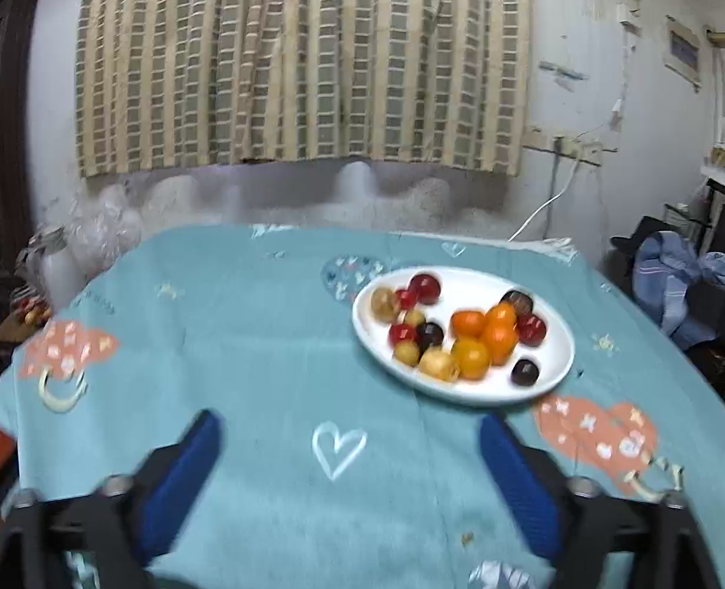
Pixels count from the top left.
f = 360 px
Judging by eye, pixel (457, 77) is 82.5 cm from the camera.
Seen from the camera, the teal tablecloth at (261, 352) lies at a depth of 36.5 cm.
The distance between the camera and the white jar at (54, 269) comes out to 69.8 cm.
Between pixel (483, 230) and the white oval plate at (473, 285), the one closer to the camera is the white oval plate at (473, 285).
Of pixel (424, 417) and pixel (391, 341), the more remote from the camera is pixel (391, 341).
